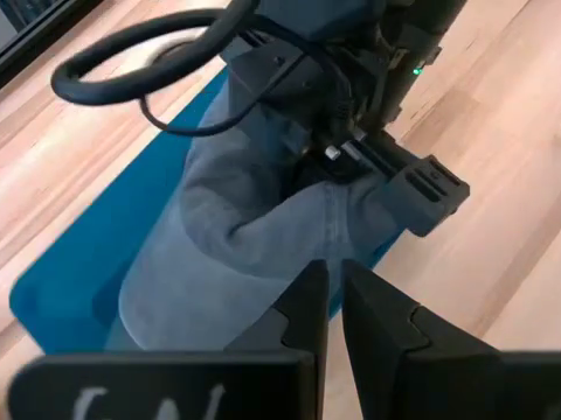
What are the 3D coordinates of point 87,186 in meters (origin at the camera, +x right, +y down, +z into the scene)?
(-0.186, -0.023, 0.375)

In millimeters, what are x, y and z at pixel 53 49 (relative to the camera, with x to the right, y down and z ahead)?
(-256, -182, 441)

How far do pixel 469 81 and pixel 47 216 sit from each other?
1.369 ft

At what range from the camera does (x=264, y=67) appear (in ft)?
0.568

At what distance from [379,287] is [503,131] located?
30.3cm

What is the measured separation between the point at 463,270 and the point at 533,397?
0.283m

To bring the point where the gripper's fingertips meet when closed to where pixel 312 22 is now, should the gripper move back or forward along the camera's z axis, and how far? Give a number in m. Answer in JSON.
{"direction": "forward", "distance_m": 0.035}

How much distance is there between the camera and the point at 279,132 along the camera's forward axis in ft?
0.629

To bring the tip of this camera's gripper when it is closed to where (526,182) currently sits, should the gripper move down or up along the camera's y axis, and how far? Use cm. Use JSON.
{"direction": "up", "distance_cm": 4.3}

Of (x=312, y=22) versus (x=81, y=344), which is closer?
(x=312, y=22)

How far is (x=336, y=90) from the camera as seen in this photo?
17.1cm

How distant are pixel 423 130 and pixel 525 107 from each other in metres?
0.091

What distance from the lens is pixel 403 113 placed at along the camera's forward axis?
34.0 cm

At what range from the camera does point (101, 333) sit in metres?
0.304

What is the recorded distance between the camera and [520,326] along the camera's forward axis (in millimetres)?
269

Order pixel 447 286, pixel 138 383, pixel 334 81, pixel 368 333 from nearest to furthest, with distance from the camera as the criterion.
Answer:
pixel 138 383 < pixel 368 333 < pixel 334 81 < pixel 447 286

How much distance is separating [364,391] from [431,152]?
0.922 ft

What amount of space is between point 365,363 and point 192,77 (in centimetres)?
37.5

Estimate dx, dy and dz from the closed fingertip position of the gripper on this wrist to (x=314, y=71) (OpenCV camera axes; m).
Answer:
(-0.001, -0.082, 0.060)

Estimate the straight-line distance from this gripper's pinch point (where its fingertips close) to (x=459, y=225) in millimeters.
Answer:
231

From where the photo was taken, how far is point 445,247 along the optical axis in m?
0.296

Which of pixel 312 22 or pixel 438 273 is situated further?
pixel 438 273

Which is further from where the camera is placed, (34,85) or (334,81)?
(34,85)

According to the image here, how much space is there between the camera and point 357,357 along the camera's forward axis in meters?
0.086

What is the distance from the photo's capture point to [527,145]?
1.018 ft

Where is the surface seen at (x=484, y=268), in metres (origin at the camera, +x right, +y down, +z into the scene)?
(0.160, 0.046, 0.286)

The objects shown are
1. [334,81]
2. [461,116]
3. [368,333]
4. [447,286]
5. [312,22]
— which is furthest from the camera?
[461,116]
